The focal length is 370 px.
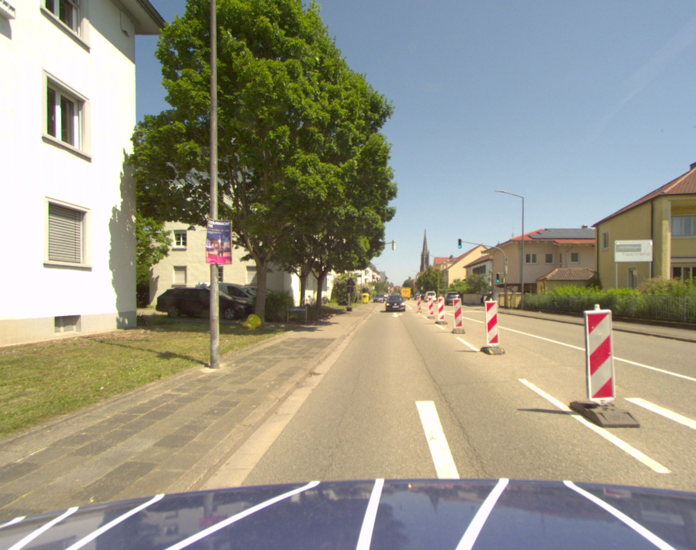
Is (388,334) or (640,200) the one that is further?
(640,200)

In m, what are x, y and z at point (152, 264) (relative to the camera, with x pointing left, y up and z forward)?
(13.81, 0.64, 27.83)

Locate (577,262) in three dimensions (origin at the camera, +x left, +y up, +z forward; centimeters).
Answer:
(-2332, 117, 3511)

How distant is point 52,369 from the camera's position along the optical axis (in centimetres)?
701

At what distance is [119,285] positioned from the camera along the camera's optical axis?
11922 mm

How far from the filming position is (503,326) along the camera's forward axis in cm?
1608

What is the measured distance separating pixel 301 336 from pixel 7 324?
7.46 meters

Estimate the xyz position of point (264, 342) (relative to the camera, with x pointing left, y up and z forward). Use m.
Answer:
(2.44, -2.07, 11.27)

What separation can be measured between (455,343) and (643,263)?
17.9 metres

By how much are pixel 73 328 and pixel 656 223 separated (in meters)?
27.1

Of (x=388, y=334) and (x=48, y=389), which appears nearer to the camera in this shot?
(x=48, y=389)

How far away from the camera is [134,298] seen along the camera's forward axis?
12592 millimetres

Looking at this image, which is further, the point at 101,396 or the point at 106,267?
the point at 106,267

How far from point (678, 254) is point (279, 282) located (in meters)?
27.2

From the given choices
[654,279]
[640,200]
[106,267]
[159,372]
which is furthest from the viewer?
[640,200]

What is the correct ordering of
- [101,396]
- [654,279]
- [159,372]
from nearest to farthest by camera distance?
[101,396], [159,372], [654,279]

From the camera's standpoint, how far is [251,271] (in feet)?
101

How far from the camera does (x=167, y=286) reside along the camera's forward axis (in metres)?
31.5

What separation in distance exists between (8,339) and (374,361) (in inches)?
316

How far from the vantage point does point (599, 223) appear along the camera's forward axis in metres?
27.8

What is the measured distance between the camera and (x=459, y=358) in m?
8.67

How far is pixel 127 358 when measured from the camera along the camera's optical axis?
8159mm

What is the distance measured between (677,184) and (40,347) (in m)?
29.4
